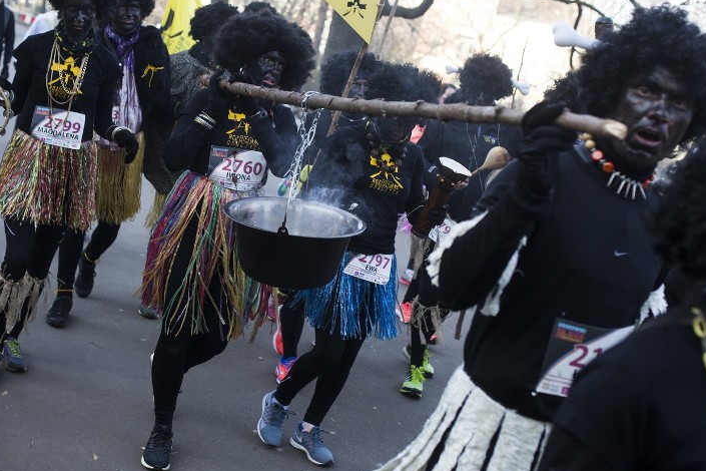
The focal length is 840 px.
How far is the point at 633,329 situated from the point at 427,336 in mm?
3553

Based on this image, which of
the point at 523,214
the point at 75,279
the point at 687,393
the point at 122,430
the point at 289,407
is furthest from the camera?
the point at 75,279

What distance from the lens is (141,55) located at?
6.00 metres

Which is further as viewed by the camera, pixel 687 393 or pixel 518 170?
pixel 518 170

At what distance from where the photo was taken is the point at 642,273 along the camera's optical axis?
7.18ft

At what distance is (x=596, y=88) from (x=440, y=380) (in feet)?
13.5

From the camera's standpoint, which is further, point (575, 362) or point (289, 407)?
point (289, 407)

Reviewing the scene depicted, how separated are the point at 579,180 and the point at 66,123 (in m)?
3.24

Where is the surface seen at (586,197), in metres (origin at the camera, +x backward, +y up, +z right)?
(-2.19, 0.10, 0.61)

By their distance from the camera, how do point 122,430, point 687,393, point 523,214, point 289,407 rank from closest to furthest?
point 687,393
point 523,214
point 122,430
point 289,407

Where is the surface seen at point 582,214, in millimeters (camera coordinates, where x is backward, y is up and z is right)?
(-2157, 53, 593)

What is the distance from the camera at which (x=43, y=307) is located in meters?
5.64

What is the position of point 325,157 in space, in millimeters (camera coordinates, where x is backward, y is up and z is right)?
(-4637, 429, -149)

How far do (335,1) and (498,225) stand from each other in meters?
2.93

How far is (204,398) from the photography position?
4894 mm

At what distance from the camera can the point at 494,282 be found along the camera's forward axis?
7.09 ft

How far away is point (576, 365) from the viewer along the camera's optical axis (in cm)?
218

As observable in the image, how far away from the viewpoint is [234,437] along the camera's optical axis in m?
4.48

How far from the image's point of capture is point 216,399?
16.2 feet

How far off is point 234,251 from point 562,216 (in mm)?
2186

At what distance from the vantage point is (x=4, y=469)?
368 cm

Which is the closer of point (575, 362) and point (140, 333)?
point (575, 362)

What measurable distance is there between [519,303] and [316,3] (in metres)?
26.5
